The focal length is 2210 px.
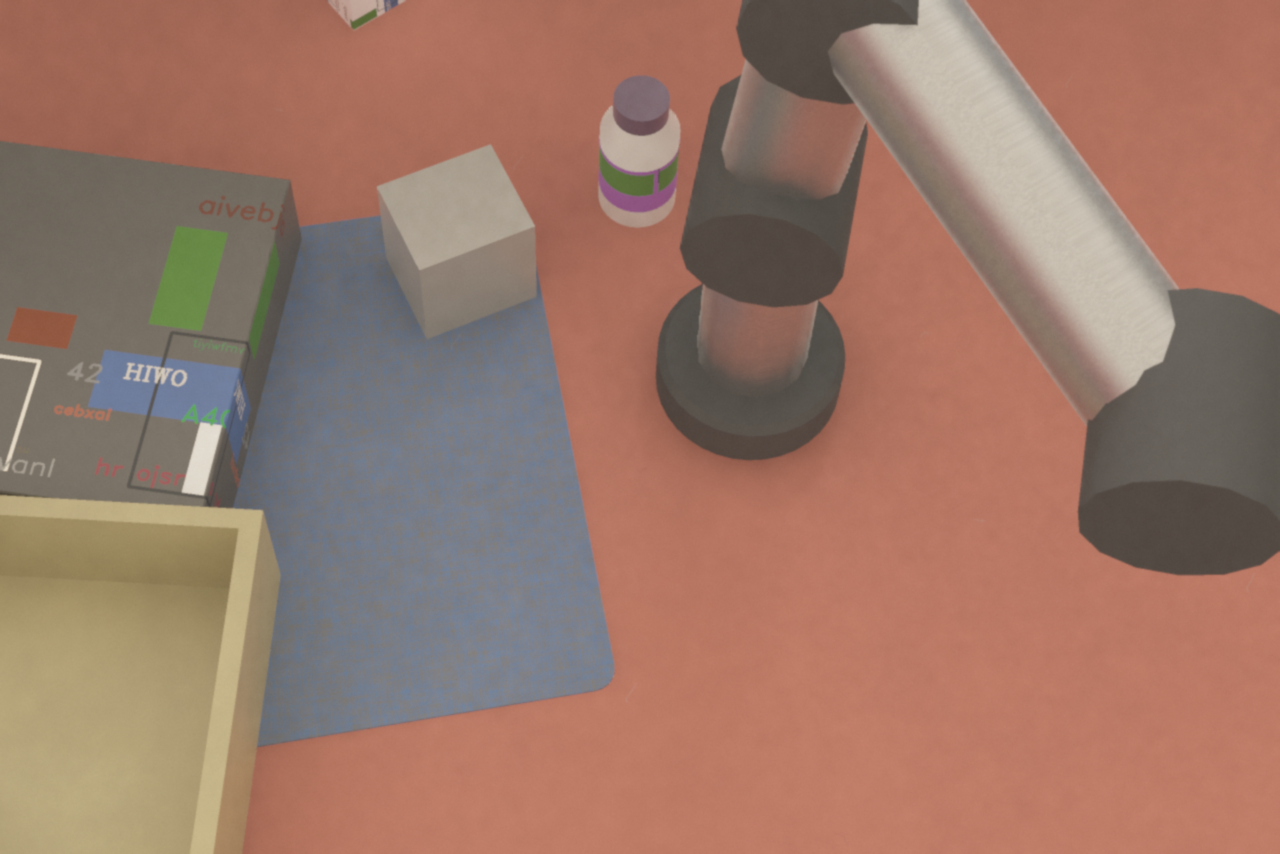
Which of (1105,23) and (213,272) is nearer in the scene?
(213,272)

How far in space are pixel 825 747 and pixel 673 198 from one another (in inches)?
12.89

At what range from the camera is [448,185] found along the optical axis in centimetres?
116.2

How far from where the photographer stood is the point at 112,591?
1119 mm

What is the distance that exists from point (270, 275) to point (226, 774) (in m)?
0.282

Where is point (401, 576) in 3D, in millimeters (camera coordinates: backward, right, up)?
(-1131, -122, -76)

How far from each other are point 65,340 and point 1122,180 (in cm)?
59.1

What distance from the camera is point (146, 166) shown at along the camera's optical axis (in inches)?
46.27

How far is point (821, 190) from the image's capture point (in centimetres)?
98.6

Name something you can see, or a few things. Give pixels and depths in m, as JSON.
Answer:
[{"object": "block", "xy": [458, 240], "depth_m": 1.146}]

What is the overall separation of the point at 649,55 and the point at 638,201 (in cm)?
12.3

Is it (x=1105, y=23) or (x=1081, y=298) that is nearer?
(x=1081, y=298)

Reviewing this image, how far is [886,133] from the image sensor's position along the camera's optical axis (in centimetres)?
86.3

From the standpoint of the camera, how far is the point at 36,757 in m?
1.077

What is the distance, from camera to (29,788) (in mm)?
1069

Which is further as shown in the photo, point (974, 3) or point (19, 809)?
point (974, 3)

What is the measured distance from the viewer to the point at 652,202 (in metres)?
1.219

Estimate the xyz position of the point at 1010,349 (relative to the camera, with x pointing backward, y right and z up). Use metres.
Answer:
(-1.207, 0.202, 0.042)
